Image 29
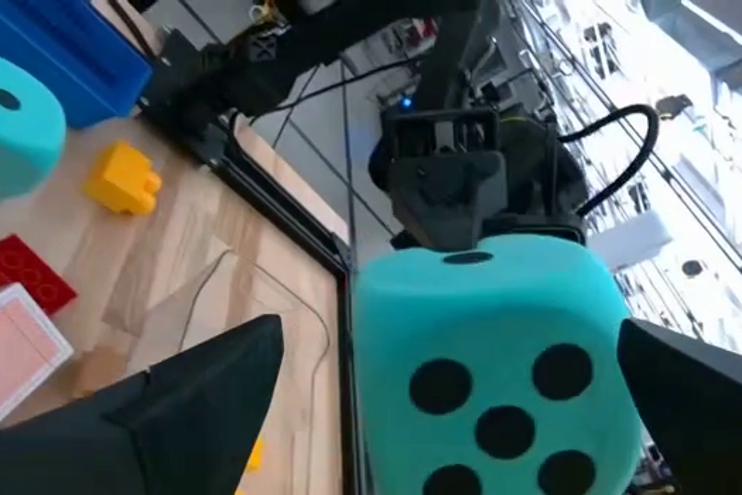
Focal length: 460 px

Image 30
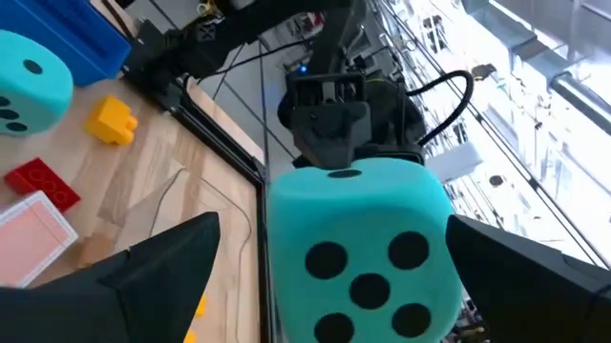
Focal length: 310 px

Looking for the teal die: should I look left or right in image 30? left
